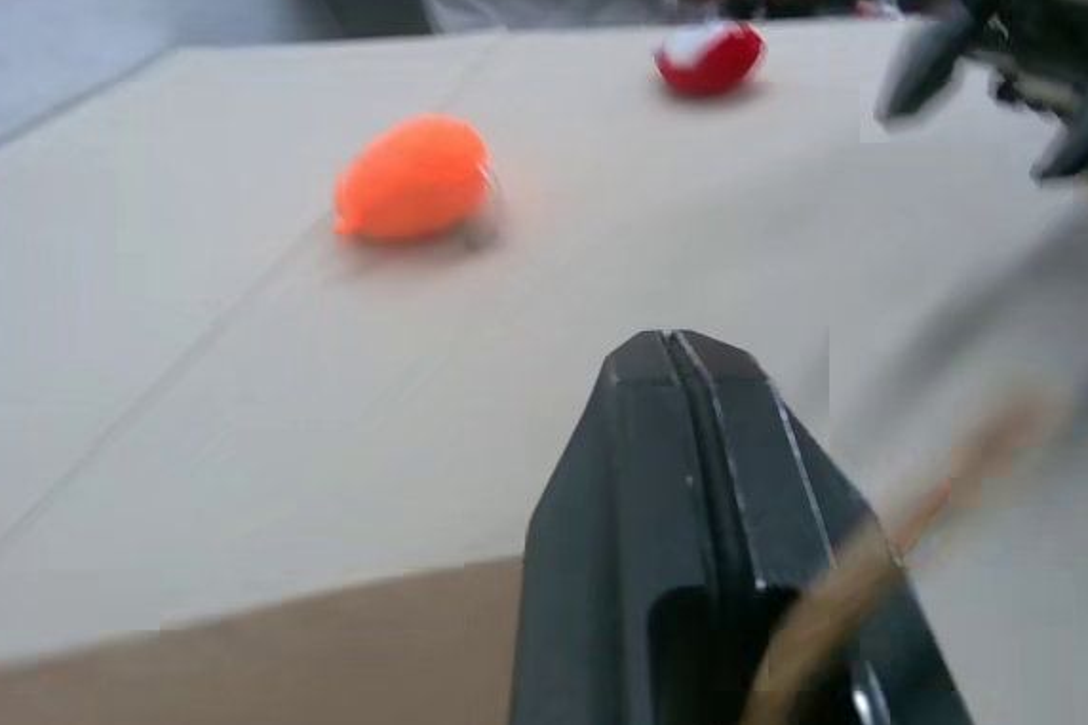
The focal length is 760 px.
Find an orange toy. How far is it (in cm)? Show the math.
Location: (419, 181)
Opposite edges: (341, 178), (487, 178)
Size in pixels = 487 - 341 = 146 px
True size ≈ 8.1 cm
Depth = focal length · true size / size in pixels = 760 · 8.1 / 146 = 42.2 cm
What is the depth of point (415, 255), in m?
0.408
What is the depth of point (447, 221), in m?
0.394
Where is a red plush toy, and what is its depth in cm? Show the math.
Location: (710, 58)
Opposite edges: (657, 58), (757, 58)
Size in pixels = 757 - 657 = 100 px
True size ≈ 7.0 cm
Depth = focal length · true size / size in pixels = 760 · 7.0 / 100 = 53.2 cm
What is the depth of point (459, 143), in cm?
40.6
